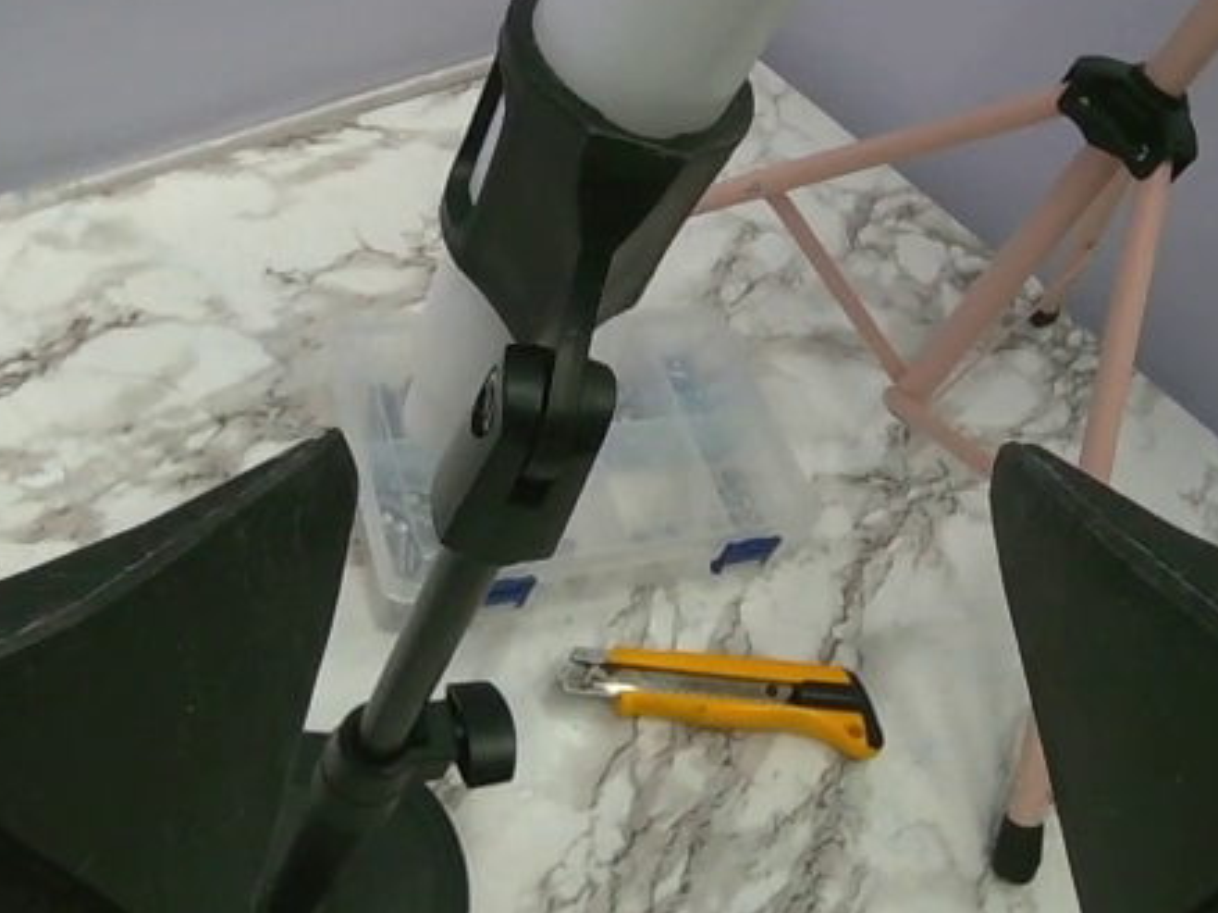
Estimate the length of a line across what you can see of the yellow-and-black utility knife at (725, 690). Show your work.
Actual size: about 13.7 cm
Edge pixels: (569, 662), (875, 718)
Size in pixels = sqrt((875 - 569)^2 + (718 - 662)^2) = 311 px
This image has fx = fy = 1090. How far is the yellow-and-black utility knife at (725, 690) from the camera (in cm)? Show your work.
Depth = focal length * actual size / size in pixels = 1090 * 13.7 / 311 = 48.0 cm
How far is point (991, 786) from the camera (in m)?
0.494
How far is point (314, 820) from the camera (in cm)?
28.2
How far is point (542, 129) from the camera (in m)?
0.161
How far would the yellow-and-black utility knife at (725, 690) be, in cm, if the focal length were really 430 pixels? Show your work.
Depth = focal length * actual size / size in pixels = 430 * 13.7 / 311 = 18.9 cm
